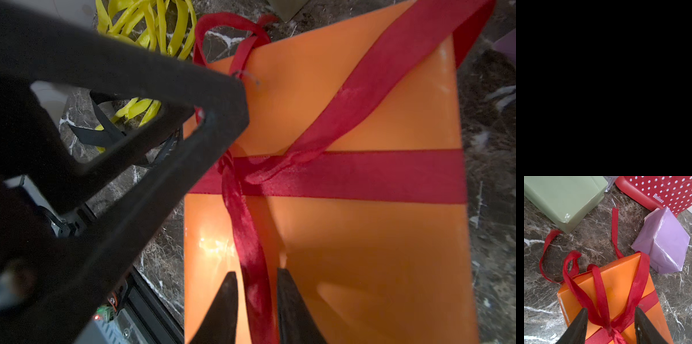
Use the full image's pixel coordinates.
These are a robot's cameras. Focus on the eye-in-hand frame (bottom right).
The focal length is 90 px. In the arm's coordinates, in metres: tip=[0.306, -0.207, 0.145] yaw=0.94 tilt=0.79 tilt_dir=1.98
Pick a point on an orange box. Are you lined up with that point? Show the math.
Orange box: at (620, 278)
Going straight down, the gripper lands at: (603, 308)
Gap right in the image ~ 0.026 m
Gap up in the image ~ 0.032 m
Image right, in the arm's axes = (cos(yaw), sin(yaw)) = (cos(0.94), sin(0.94)) = (0.590, 0.808)
Image up, in the arm's axes = (-sin(yaw), cos(yaw)) = (-0.808, 0.590)
Move = gap right * image right + gap up * image up = 0.026 * (0.590, 0.808) + 0.032 * (-0.808, 0.590) = (-0.011, 0.040) m
Target = tip + move = (0.306, -0.207) + (-0.011, 0.040) = (0.295, -0.167) m
Distance to move = sqrt((-0.011)**2 + 0.040**2) = 0.041 m
Lined up (within 0.02 m)? 0.041 >= 0.02, so no
